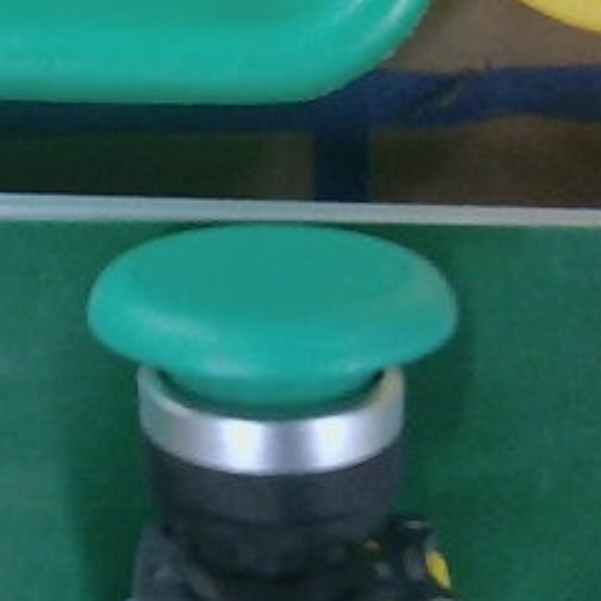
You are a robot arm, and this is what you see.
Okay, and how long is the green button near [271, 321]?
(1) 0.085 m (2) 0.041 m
2
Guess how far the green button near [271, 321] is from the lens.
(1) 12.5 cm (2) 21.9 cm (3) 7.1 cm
1
